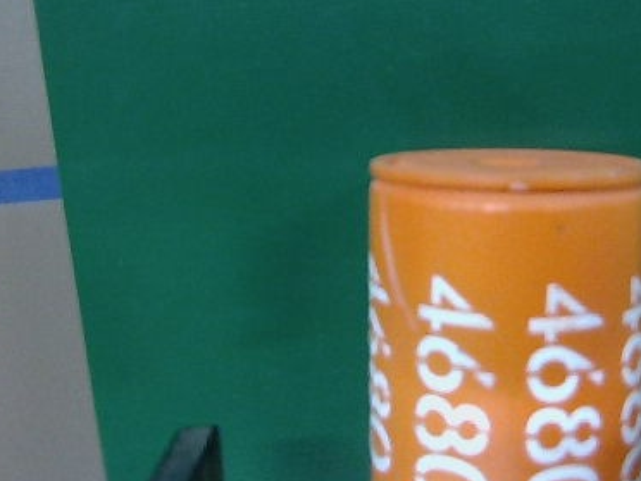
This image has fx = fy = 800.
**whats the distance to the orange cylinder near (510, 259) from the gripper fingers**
5.9 cm in a straight line.

